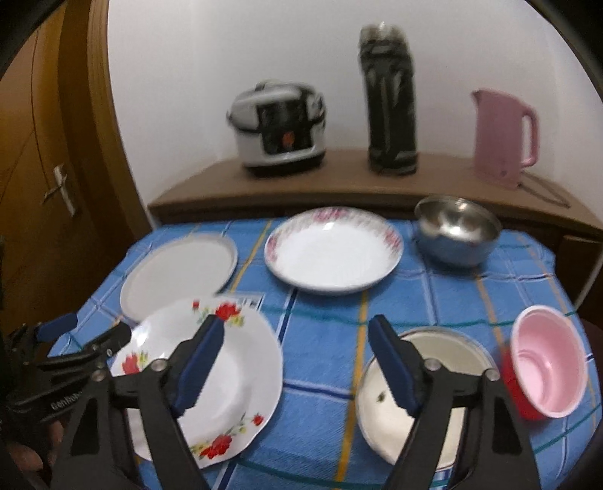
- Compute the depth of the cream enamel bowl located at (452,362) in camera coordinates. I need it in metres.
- I'd say 0.133 metres.
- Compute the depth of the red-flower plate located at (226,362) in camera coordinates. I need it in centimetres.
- Somewhere near 20.5 centimetres.
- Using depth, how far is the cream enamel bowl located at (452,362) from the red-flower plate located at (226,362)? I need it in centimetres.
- Somewhere around 20.2 centimetres.
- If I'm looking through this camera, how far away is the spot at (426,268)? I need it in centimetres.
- The spot at (426,268) sits about 26.5 centimetres away.
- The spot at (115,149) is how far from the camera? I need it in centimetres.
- The depth is 37.7 centimetres.
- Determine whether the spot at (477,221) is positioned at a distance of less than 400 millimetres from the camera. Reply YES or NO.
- YES
